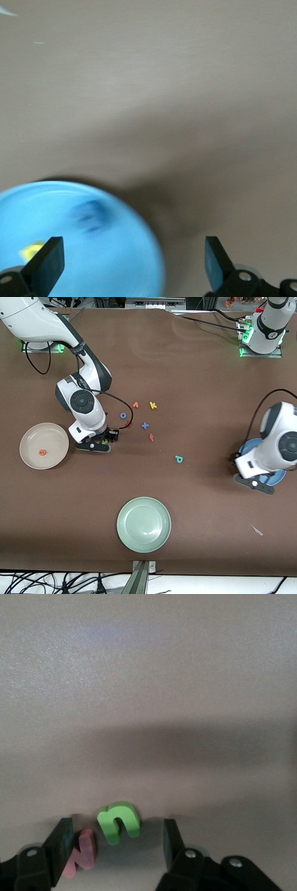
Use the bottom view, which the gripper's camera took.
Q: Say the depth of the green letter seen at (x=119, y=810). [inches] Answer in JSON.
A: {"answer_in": 6.0}
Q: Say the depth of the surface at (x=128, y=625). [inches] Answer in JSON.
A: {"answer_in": 5.6}
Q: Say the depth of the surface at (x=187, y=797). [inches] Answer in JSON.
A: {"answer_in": 6.3}
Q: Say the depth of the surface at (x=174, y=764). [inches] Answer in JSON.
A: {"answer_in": 6.1}
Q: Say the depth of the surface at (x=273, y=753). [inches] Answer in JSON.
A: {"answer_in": 6.2}
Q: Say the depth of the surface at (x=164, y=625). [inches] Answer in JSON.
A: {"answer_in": 5.6}
